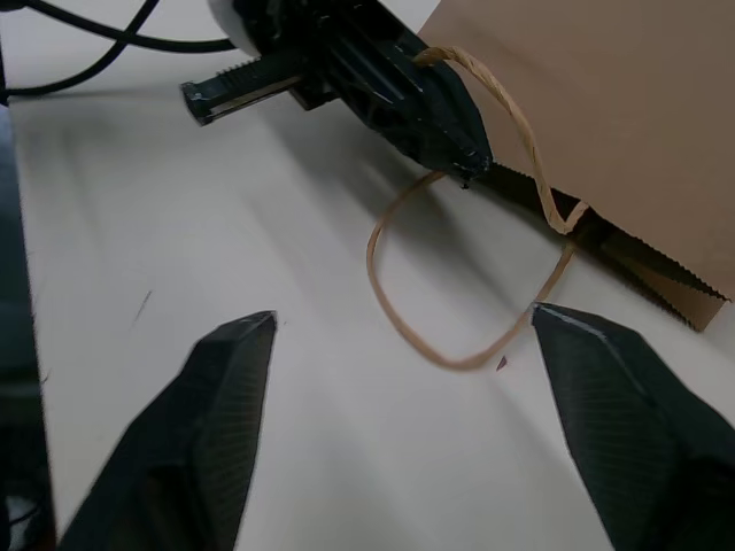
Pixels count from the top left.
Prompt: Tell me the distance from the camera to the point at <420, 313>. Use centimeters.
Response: 18.1 cm

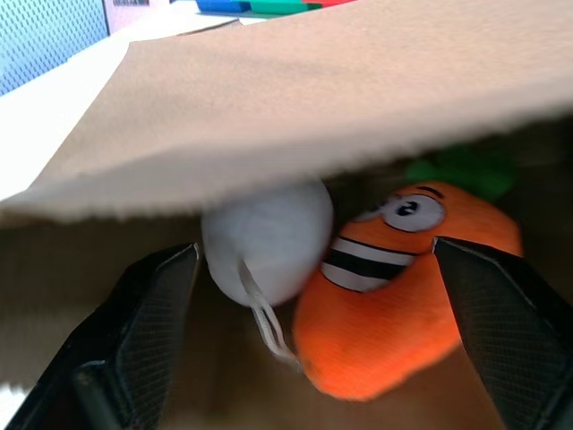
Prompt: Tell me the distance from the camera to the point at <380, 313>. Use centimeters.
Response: 12.2 cm

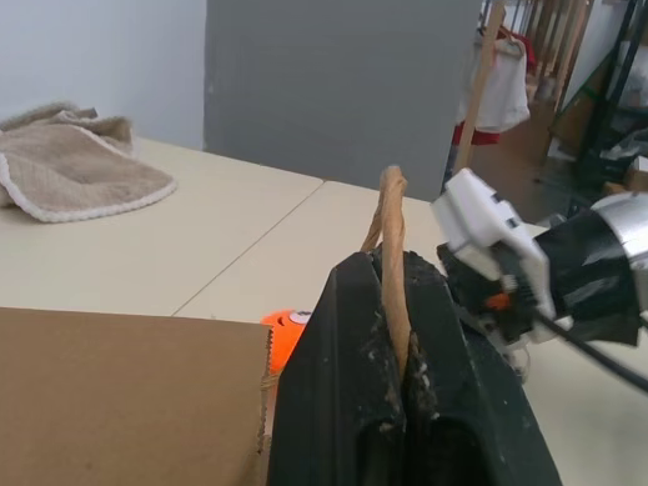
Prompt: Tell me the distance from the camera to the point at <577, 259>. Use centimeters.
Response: 25.3 cm

